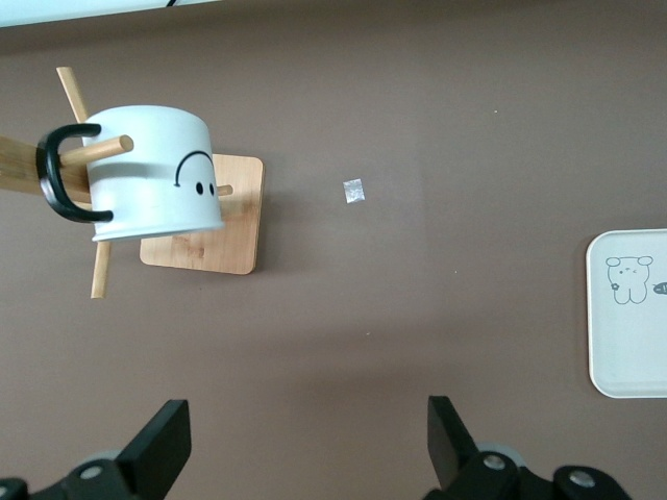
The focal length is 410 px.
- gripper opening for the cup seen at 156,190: 11.0 cm
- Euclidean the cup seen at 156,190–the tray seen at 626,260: 56.6 cm
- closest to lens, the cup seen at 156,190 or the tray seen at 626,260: the cup
